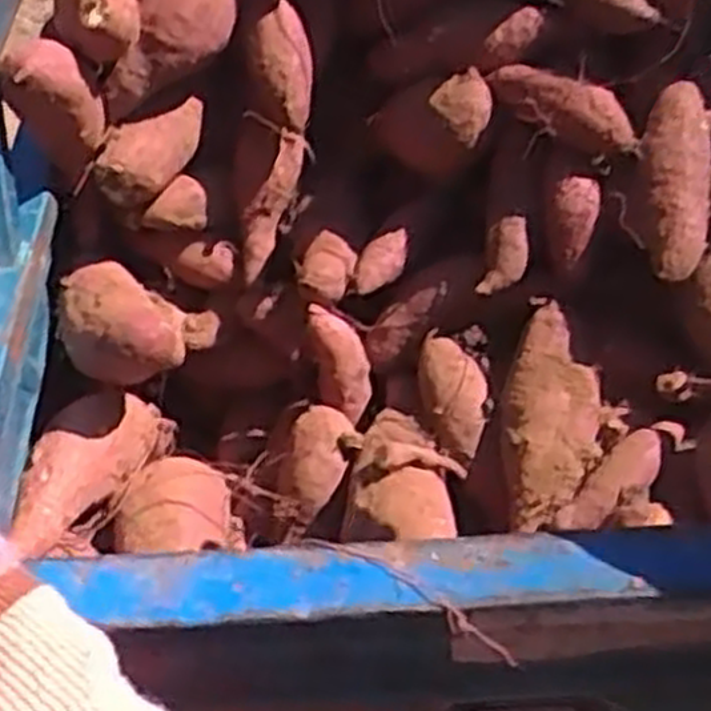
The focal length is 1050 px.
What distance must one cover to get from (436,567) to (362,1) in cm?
41.0

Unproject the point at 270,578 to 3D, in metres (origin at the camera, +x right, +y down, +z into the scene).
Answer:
(-0.039, 0.104, 0.491)

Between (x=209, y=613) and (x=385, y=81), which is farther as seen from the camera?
(x=385, y=81)

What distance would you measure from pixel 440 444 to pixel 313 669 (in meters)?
0.20

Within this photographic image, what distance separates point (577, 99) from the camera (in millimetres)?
670

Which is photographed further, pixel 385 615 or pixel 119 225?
pixel 119 225

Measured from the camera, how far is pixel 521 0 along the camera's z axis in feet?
2.32

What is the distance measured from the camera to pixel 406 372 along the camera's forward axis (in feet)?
2.44

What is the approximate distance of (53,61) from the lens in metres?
0.63

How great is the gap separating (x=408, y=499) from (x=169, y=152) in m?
0.29

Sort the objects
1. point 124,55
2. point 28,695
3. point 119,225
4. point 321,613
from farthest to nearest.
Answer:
point 119,225, point 124,55, point 321,613, point 28,695

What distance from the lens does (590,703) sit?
558 mm

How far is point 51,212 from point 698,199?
0.42 m

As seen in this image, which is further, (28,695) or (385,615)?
(385,615)

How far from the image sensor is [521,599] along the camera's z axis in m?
0.47

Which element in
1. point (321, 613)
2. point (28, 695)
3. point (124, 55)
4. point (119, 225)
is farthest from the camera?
point (119, 225)

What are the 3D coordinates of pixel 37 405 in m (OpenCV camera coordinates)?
(-0.221, 0.035, 0.729)

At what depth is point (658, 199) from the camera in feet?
2.14

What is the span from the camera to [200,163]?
76.3cm

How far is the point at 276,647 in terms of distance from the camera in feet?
1.65

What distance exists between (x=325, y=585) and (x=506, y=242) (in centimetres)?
30.1

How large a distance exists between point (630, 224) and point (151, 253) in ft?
1.10

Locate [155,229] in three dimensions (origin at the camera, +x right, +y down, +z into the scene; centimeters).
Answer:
(-14.3, -9.0, 74.7)
